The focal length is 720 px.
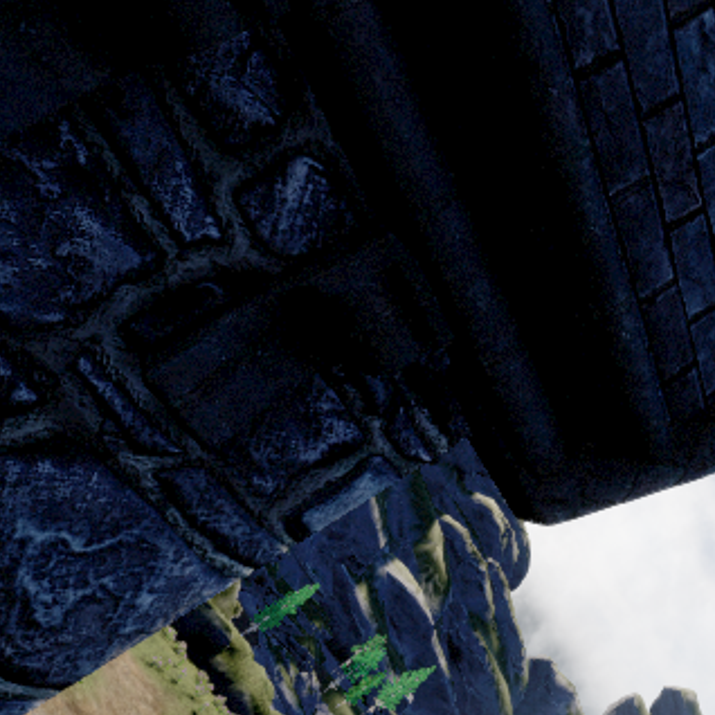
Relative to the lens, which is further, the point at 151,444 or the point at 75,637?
the point at 75,637

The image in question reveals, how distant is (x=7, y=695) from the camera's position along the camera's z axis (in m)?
2.88

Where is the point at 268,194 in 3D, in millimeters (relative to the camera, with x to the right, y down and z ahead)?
(-244, -485, 2235)

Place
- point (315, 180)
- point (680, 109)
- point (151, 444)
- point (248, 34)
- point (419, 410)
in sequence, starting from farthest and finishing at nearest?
point (419, 410)
point (151, 444)
point (315, 180)
point (248, 34)
point (680, 109)

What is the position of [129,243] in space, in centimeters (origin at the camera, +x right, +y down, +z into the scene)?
(-62, -32, 221)

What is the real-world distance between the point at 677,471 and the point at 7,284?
2190 millimetres

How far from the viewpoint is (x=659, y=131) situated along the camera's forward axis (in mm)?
1912

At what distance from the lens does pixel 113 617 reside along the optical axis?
281cm

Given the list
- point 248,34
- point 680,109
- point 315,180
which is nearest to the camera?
point 680,109

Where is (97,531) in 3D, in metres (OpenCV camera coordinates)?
(-0.83, 0.58, 2.62)

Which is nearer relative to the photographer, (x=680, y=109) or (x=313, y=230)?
(x=680, y=109)

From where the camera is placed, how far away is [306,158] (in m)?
2.21

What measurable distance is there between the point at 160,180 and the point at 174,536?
4.12 feet

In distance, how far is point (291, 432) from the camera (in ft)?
8.66

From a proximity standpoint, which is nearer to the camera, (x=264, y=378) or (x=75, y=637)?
(x=264, y=378)

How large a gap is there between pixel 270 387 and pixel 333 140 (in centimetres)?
79

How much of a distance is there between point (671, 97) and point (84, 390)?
75.7 inches

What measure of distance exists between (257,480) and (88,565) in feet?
2.00

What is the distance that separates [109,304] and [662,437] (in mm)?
1832

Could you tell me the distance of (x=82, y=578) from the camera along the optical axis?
2.69 meters

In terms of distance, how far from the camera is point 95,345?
7.61 feet

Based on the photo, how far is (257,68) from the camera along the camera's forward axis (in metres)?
2.07

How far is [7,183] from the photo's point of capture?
2.07 metres
